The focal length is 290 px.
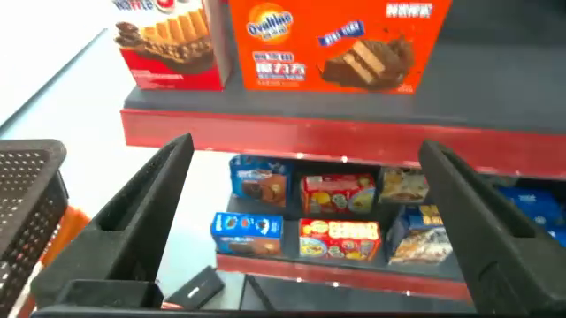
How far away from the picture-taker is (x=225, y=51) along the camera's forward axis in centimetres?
28.3

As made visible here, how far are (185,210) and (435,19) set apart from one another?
3.990 ft

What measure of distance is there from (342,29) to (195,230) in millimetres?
1120

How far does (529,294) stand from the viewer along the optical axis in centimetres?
6.9

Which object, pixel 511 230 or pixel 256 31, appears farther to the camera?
pixel 256 31

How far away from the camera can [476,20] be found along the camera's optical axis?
37.8 cm

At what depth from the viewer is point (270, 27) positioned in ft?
0.790

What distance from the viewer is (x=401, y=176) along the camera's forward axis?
0.584 m

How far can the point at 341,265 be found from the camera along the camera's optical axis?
570mm

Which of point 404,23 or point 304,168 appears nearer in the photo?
point 404,23

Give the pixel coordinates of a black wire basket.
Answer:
[32, 208]

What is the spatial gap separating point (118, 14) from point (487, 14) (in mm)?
439

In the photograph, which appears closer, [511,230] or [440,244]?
[511,230]

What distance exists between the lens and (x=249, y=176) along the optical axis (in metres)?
0.611

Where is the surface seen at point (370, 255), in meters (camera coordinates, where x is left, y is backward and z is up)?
(-0.165, -0.559, -0.179)

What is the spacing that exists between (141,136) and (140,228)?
0.818ft

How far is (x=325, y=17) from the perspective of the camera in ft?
0.755

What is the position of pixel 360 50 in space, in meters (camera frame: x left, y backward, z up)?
(-0.065, -0.250, 0.095)
